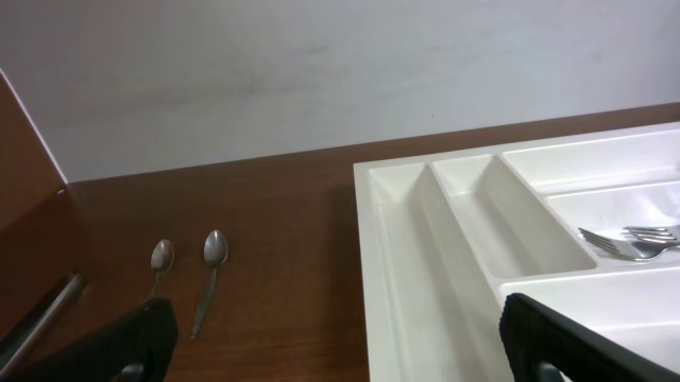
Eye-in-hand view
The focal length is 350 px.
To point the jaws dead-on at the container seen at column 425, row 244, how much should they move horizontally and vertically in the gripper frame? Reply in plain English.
In the gripper's own frame, pointing the fingers straight at the container seen at column 425, row 244 calls for a shift of 9.1cm right and 14.3cm down.

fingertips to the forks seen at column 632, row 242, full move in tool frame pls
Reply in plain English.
The hand-frame displacement from the fingertips to the forks seen at column 632, row 242 is 27.9cm right, 11.5cm down and 20.2cm forward.

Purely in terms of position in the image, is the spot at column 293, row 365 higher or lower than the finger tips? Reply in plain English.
The spot at column 293, row 365 is lower in the image.

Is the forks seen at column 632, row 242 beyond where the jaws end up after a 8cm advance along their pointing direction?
yes

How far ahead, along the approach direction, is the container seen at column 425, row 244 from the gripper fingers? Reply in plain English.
Measured along the approach axis, the fingertips are short of the container seen at column 425, row 244 by 24.0cm.

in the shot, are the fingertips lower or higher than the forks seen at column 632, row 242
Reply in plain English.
The fingertips are lower in the shot.

